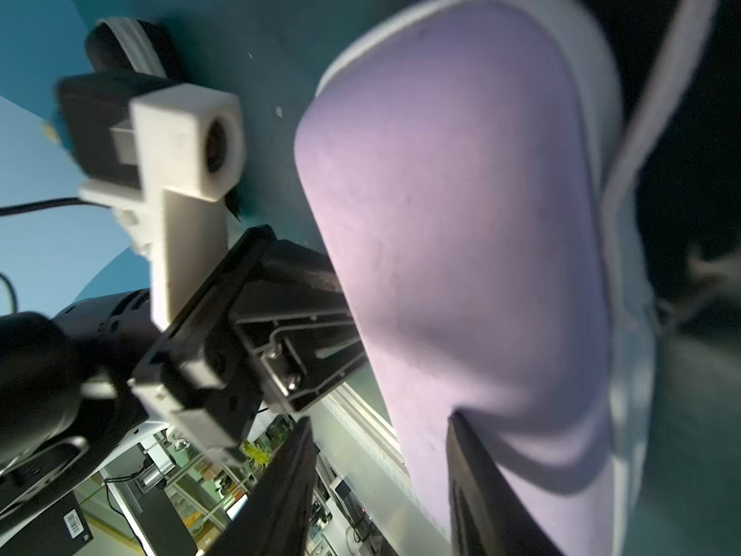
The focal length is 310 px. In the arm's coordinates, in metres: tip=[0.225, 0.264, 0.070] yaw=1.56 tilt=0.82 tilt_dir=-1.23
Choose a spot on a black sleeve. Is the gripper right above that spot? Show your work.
Black sleeve: pixel (122, 44)
Spot straight below the gripper: (412, 399)
Error right in the image: about -0.283 m
Error up in the image: about 0.065 m
Image right, in the arm's axes = (cos(yaw), sin(yaw)) = (cos(1.56), sin(1.56)) = (0.011, 1.000)
Image up, in the arm's axes = (-sin(yaw), cos(yaw)) = (-1.000, 0.011)
Move = error right * image right + error up * image up = -0.283 * (0.011, 1.000) + 0.065 * (-1.000, 0.011) = (-0.068, -0.282) m
Target = tip + move = (0.225, 0.264) + (-0.068, -0.282) = (0.157, -0.018) m
Length of the move = sqrt((-0.068)^2 + (-0.282)^2) = 0.290 m
Lined up (within 0.02 m)? 0.290 >= 0.02, so no
